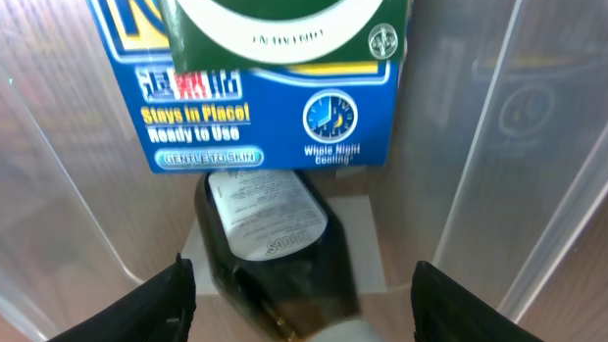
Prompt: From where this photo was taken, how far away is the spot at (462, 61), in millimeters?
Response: Roughly 141 mm.

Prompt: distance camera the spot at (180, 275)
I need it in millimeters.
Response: Maybe 85 mm.

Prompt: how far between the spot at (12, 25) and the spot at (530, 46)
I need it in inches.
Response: Around 8.7 in, point to point.

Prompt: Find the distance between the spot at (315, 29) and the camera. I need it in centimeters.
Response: Roughly 8.2 cm from the viewpoint.

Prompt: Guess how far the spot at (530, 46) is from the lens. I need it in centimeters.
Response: I'd say 13.6 cm.

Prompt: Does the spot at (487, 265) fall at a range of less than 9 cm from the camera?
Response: no

